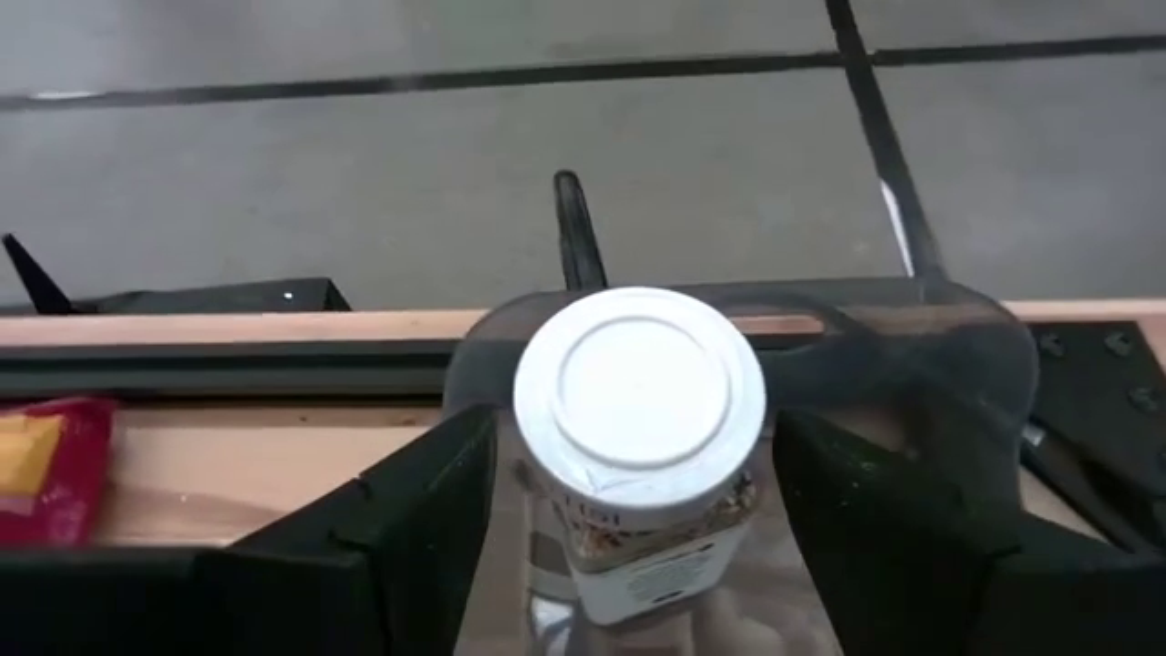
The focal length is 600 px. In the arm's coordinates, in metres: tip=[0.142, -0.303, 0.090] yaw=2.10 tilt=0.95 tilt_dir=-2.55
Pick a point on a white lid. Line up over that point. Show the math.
White lid: at (636, 387)
Going straight down, the gripper lands at: (641, 431)
Gap right in the image ≈ 0.000 m
Gap up in the image ≈ 0.006 m
Image right, in the arm's axes = (cos(yaw), sin(yaw)) = (cos(2.10), sin(2.10)) = (-0.505, 0.863)
Image up, in the arm's axes = (-sin(yaw), cos(yaw)) = (-0.863, -0.505)
Move = gap right · image right + gap up · image up = 0.000 · (-0.505, 0.863) + 0.006 · (-0.863, -0.505) = (-0.005, -0.003) m
Goal = tip + move = (0.142, -0.303) + (-0.005, -0.003) = (0.137, -0.306) m
Length of the move = √((-0.005)² + (-0.003)²) = 0.006 m
Lined up to begin with (within 0.02 m)? 0.006 < 0.02, so yes
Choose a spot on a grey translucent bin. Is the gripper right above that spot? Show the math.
Grey translucent bin: at (920, 376)
Going straight down, the gripper lands at: (641, 431)
Gap right in the image ≈ 0.084 m
Gap up in the image ≈ 0.041 m
Image right, in the arm's axes = (cos(yaw), sin(yaw)) = (cos(2.10), sin(2.10)) = (-0.505, 0.863)
Image up, in the arm's axes = (-sin(yaw), cos(yaw)) = (-0.863, -0.505)
Move = gap right · image right + gap up · image up = 0.084 · (-0.505, 0.863) + 0.041 · (-0.863, -0.505) = (-0.078, 0.052) m
Goal = tip + move = (0.142, -0.303) + (-0.078, 0.052) = (0.064, -0.251) m
Length of the move = √((-0.078)² + 0.052²) = 0.094 m
Lined up (within 0.02 m)? 0.094 ≥ 0.02, so no
